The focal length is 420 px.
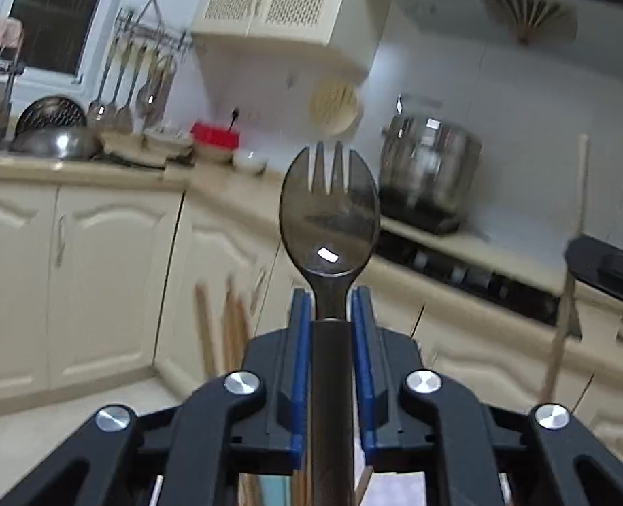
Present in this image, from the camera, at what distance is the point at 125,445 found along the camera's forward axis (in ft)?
0.214

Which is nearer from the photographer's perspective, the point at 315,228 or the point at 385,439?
the point at 385,439

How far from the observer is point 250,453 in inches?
2.80

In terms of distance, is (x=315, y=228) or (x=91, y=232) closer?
(x=315, y=228)

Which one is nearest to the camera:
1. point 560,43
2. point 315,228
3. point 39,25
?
point 315,228

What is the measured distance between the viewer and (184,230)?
1275 millimetres

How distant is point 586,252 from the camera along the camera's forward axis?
15.6 cm

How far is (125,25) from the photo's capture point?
135.7 cm

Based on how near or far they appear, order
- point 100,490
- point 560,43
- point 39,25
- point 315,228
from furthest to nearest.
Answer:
1. point 39,25
2. point 560,43
3. point 315,228
4. point 100,490

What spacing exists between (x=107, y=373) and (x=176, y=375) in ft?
0.811

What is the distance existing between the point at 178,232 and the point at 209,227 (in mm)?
147

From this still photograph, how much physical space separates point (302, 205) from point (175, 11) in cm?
177.9

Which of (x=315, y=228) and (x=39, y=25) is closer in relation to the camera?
(x=315, y=228)

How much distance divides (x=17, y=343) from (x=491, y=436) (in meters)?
1.257

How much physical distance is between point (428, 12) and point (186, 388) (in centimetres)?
151.8

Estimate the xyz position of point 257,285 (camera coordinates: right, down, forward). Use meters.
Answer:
(-0.146, 0.091, 1.132)

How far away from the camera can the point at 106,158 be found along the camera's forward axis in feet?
3.639

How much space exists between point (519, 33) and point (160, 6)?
4.517 ft

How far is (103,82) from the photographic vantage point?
140.5 cm

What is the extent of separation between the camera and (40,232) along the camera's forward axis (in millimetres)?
913

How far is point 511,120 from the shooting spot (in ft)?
4.079

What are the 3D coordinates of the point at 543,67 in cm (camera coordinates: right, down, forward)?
(78.4, -60.1, 115.0)

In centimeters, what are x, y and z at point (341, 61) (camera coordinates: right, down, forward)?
(10.9, -70.0, 142.5)
